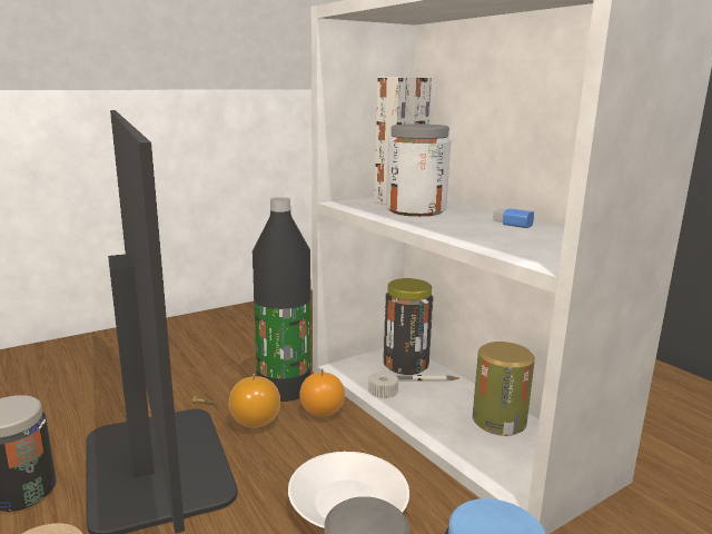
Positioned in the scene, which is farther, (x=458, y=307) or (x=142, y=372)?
(x=458, y=307)

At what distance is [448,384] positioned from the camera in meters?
0.935

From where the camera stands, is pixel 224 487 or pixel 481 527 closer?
pixel 481 527

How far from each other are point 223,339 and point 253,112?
47.2 centimetres

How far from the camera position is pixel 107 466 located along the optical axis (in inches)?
28.26

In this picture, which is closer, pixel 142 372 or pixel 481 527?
pixel 481 527

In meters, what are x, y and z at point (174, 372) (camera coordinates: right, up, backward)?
(-0.313, -0.181, -0.981)

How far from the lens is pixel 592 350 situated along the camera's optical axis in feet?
1.982

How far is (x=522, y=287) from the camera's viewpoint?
2.727 feet

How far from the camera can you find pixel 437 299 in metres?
0.979

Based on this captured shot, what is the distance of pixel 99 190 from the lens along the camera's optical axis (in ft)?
3.510

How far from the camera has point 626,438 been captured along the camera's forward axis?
70.3cm

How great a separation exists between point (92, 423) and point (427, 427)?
483 mm

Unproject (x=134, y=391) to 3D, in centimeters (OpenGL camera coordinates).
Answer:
(-26.1, -14.6, -66.7)

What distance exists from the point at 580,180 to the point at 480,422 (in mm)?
407

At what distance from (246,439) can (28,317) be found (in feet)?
1.805

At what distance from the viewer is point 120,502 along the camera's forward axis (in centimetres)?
65.8
